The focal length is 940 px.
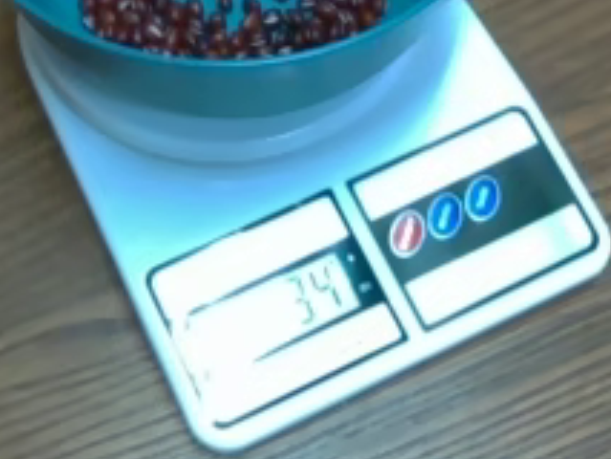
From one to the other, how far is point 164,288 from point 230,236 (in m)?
0.03

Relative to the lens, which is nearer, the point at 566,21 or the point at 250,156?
the point at 250,156

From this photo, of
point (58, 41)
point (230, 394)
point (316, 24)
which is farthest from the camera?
point (316, 24)

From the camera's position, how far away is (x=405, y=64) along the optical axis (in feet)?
1.05

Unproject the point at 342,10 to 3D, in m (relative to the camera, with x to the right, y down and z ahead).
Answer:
(0.012, -0.073, 0.312)

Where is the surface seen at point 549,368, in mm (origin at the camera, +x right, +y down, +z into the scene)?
(80, 46, 312)

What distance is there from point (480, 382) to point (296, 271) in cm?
7.1

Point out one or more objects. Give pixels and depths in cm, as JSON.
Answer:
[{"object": "white scale", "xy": [328, 268], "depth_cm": 30.2}]

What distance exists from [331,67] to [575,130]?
0.434ft

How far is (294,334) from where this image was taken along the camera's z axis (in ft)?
0.97

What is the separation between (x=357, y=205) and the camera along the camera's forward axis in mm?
309

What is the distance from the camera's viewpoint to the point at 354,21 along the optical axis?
309 millimetres

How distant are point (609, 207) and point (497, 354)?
69mm

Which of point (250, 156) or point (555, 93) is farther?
point (555, 93)

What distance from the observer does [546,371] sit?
0.31 meters

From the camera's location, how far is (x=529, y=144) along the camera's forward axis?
12.60 inches

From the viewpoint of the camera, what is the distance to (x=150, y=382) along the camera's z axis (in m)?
0.30

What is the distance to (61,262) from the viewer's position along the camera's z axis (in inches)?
12.57
